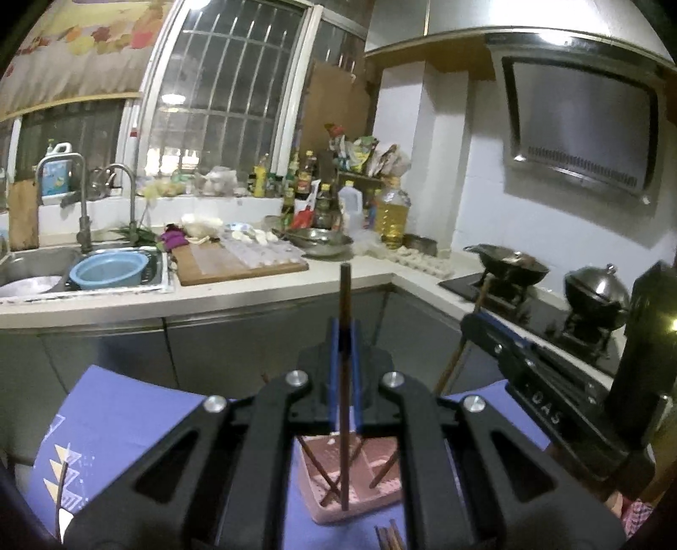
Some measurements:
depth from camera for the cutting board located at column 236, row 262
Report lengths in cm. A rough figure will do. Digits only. 70
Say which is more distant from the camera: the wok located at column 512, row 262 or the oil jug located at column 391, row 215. oil jug
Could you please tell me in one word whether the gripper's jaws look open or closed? Closed
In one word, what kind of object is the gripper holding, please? Stick
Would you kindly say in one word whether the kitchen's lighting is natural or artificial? Artificial
